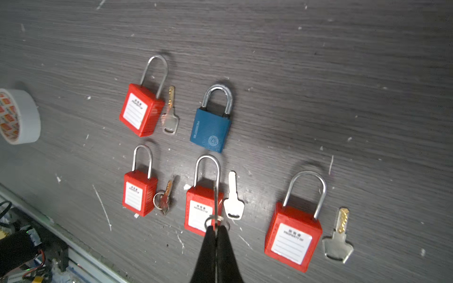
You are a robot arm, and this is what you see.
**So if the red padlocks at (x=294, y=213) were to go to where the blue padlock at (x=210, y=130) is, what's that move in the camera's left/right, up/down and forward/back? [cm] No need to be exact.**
8 cm left, 7 cm up, 1 cm forward

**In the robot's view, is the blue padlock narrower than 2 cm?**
no

